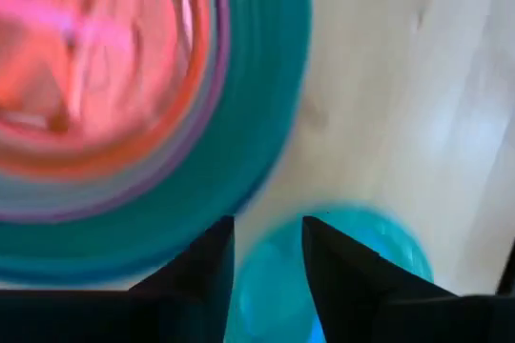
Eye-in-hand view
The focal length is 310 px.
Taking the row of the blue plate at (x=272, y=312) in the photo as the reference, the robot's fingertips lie above it.
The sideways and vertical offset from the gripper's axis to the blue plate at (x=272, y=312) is 14 millimetres to the right and 112 millimetres down.
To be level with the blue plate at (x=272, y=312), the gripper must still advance 76 millimetres.
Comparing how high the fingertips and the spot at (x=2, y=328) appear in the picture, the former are higher.
